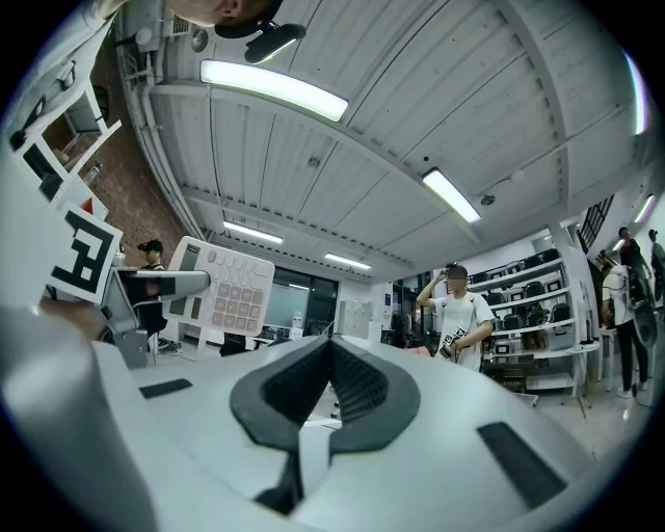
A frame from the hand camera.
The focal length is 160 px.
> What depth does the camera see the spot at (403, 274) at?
I'd say 170.9 inches.
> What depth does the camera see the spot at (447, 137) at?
I'd say 45.4 inches.
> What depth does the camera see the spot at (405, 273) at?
I'd say 167.5 inches.
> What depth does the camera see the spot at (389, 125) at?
I'd say 47.6 inches.
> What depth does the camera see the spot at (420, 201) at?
I'd say 80.6 inches.
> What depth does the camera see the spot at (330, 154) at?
I'd say 64.1 inches.
